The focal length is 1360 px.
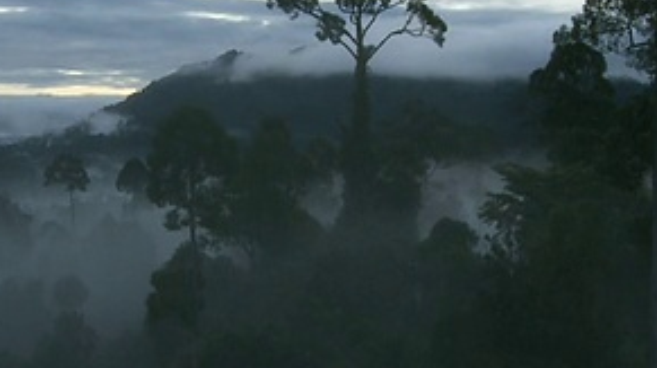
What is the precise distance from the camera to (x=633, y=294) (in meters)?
26.2

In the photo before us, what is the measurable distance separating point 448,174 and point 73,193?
17870 mm

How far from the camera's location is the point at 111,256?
48.9 meters

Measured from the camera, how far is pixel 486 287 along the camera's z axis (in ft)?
78.0

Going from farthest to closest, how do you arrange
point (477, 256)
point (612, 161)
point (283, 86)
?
point (283, 86), point (477, 256), point (612, 161)

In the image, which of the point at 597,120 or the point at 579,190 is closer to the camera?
the point at 597,120

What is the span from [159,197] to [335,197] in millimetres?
13208

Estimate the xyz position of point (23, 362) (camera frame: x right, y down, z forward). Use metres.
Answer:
(-7.89, 4.62, 34.97)

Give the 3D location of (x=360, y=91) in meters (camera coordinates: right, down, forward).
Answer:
(0.76, -2.24, 32.87)

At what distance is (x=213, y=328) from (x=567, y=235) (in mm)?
11217

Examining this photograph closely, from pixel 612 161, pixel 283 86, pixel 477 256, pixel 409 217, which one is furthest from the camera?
pixel 283 86

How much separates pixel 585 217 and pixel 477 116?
823 inches

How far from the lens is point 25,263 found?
51336 mm

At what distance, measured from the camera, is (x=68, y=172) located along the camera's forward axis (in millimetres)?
49469

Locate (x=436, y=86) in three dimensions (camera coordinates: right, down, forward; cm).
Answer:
(396, -356, 5002)

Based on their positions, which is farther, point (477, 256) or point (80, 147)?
point (80, 147)

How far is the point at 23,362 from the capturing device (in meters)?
35.0

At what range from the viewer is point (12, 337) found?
41.7m

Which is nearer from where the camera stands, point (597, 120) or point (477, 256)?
point (597, 120)

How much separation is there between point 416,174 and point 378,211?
2624mm

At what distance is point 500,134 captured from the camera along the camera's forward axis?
4063 centimetres

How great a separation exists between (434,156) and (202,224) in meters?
9.73

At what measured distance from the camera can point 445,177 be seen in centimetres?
4149
